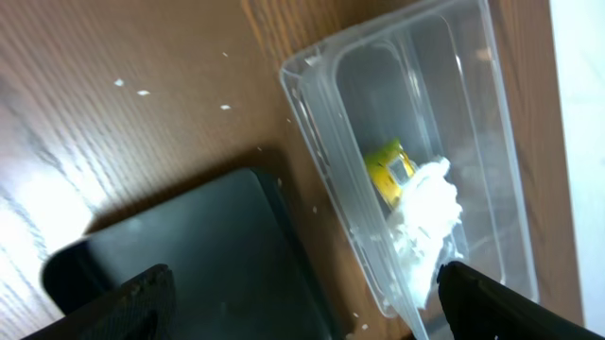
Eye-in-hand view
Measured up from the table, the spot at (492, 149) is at 8.4 cm.
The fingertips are 20.8 cm off the table.
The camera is 29.0 cm above the table.
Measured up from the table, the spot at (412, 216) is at 4.7 cm.
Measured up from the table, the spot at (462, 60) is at 6.4 cm.
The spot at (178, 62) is 0.0 cm above the table.
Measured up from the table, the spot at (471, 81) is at 6.1 cm.
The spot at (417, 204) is 4.7 cm above the table.
